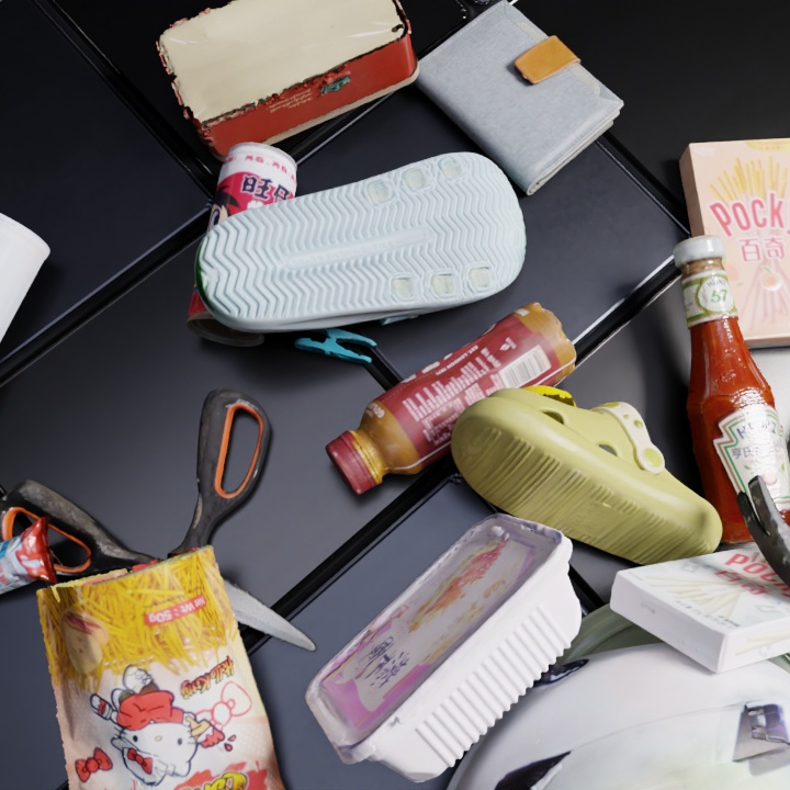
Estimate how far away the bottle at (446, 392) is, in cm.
67.4
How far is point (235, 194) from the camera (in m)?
0.67
